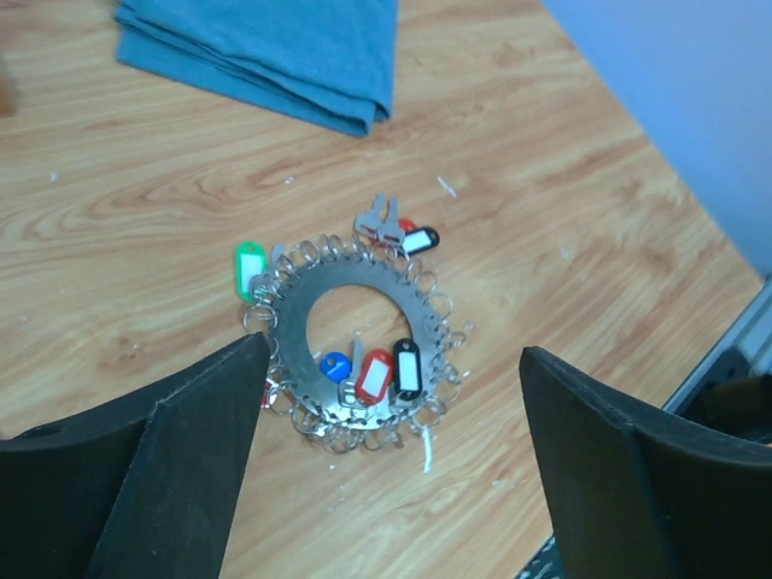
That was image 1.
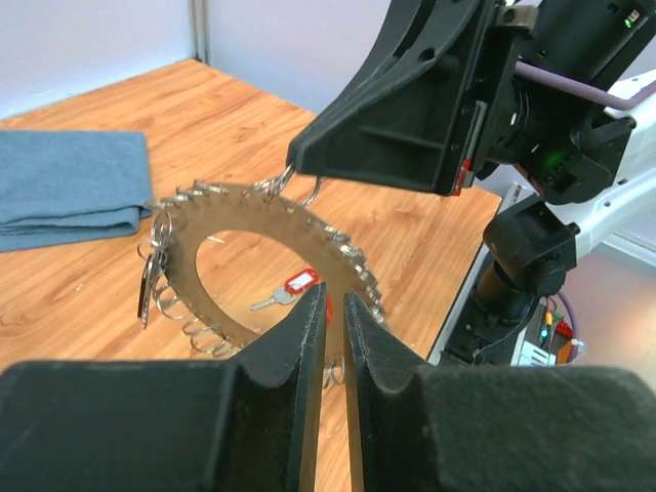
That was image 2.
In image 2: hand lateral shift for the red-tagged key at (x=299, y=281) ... 0.045 meters to the left
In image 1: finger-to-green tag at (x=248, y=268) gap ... 0.227 meters
